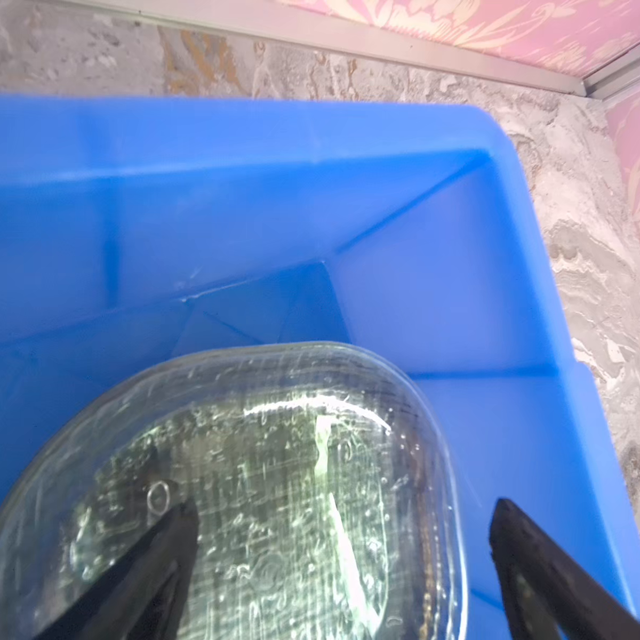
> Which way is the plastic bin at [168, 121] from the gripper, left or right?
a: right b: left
b
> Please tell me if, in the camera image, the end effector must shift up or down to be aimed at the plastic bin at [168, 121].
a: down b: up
b
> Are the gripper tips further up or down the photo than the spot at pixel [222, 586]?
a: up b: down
a
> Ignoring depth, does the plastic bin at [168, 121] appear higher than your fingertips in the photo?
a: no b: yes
b
